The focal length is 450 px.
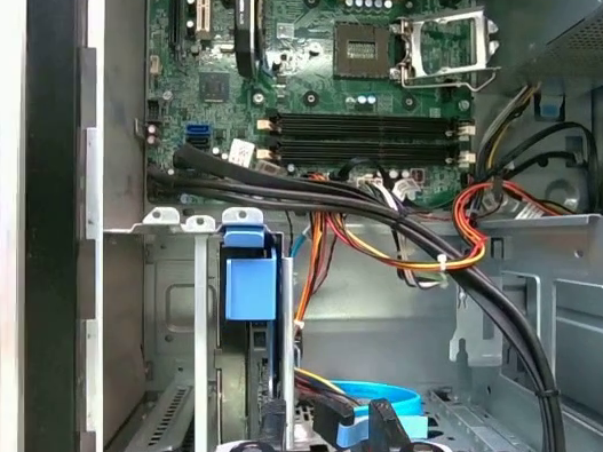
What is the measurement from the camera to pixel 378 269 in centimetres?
35.9

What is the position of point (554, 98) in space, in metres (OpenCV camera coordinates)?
(0.205, -0.103, 0.364)

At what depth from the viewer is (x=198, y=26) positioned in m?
0.321

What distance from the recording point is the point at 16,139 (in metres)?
0.339

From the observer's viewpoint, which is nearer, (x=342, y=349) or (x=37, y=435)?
(x=37, y=435)

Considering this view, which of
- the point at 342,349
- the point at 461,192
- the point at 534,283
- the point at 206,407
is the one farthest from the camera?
the point at 342,349

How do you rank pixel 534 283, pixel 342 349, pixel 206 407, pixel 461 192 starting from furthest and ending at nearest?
pixel 342 349, pixel 461 192, pixel 534 283, pixel 206 407

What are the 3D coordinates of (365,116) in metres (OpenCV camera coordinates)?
(0.048, -0.081, 0.338)

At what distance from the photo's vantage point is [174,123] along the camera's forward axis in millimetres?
330

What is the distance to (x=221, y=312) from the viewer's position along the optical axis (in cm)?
19.6

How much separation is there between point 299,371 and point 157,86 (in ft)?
0.738

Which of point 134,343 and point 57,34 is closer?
point 57,34

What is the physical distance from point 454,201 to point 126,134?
0.225m

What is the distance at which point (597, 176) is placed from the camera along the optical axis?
0.351 meters

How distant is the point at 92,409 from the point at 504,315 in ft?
0.686

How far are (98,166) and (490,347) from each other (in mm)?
264

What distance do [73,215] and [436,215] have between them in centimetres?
25.9

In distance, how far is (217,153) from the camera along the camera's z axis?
0.329m

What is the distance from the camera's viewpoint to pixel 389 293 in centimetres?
35.9

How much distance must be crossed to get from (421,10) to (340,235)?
0.198m

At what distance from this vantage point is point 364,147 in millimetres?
335

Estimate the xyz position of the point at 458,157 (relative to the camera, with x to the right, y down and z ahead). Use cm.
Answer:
(11.6, -5.1, 33.5)

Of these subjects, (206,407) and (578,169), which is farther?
(578,169)
